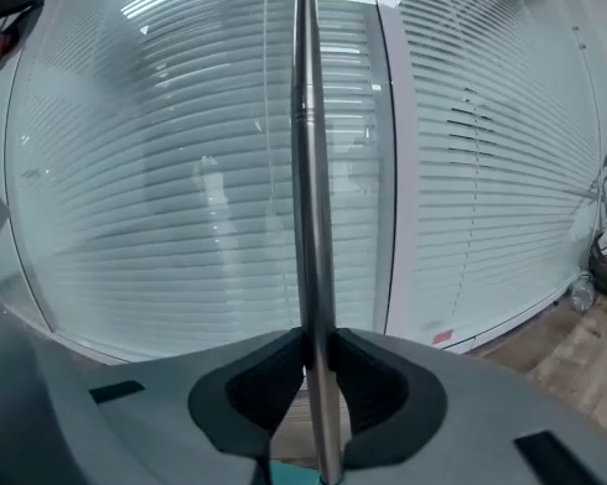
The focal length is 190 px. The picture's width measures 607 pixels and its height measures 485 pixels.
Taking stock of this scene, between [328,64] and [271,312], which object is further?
[271,312]

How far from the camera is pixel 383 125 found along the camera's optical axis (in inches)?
7.74

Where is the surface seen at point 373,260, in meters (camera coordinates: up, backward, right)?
(-0.027, -0.265, 0.103)

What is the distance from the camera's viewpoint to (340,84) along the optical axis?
0.184 m

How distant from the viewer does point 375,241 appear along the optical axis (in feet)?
0.833

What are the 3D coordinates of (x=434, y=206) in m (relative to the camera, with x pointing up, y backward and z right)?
(0.052, -0.231, 0.188)

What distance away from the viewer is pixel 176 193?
22.3 centimetres

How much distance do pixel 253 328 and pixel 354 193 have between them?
0.266m

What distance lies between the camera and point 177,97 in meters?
0.181

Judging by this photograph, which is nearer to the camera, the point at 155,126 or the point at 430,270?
the point at 155,126

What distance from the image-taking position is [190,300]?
278 mm

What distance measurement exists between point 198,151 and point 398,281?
1.109 ft

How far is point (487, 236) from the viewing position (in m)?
0.254

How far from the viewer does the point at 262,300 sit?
28.2cm

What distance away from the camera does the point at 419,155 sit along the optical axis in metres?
0.207

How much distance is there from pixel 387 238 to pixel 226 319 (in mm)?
286

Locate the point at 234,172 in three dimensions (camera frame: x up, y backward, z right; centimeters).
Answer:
(8.7, -22.0, -8.7)

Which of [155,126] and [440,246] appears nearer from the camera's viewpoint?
[155,126]

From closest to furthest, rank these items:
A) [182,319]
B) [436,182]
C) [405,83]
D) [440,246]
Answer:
[405,83] → [436,182] → [440,246] → [182,319]

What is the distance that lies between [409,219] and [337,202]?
105mm

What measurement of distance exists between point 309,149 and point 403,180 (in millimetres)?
178

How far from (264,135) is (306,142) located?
146mm

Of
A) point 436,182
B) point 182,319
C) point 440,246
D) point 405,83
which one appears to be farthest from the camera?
point 182,319
